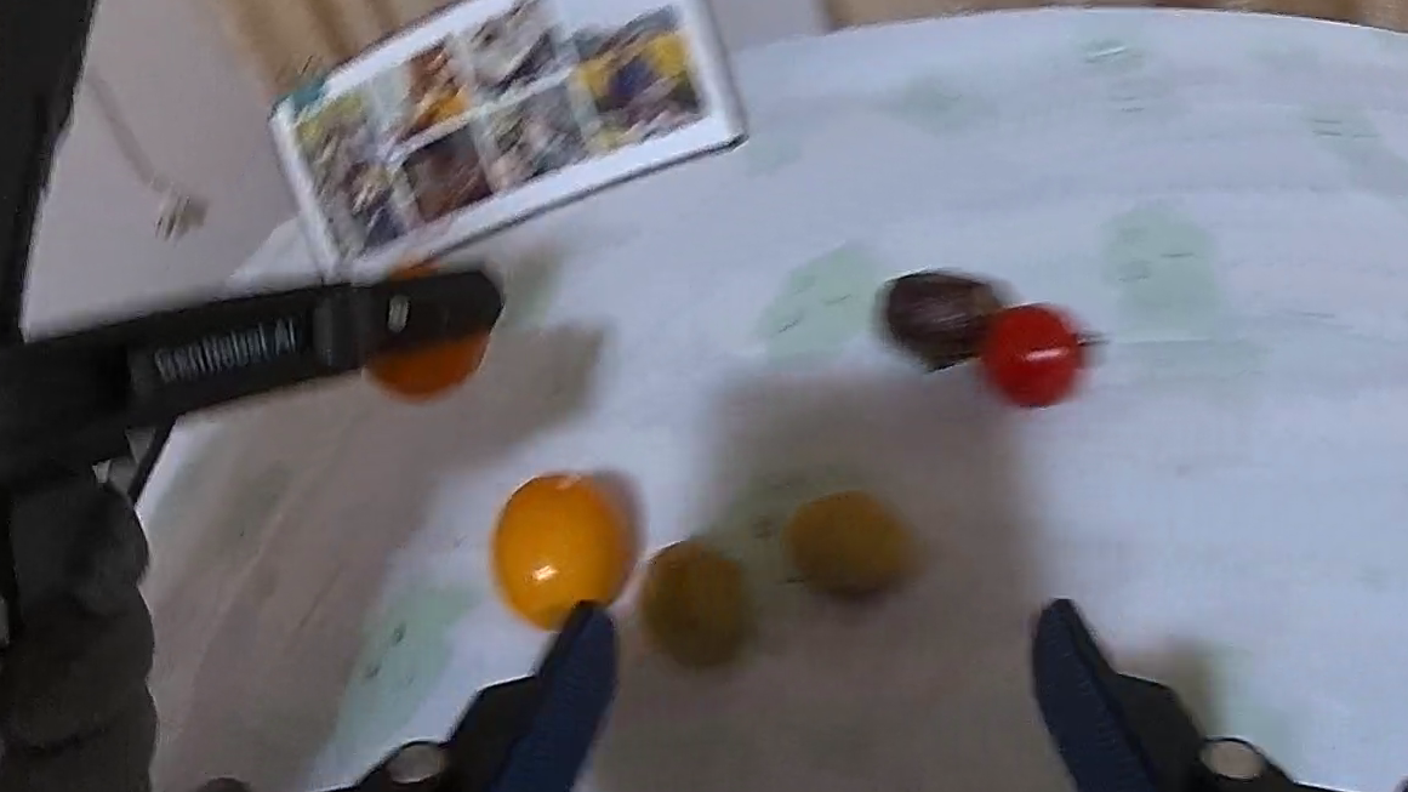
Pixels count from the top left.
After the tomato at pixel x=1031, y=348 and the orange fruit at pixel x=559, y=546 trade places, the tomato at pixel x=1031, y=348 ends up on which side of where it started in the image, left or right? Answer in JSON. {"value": "left"}
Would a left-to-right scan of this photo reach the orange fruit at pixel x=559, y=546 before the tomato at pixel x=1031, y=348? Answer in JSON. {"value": "yes"}
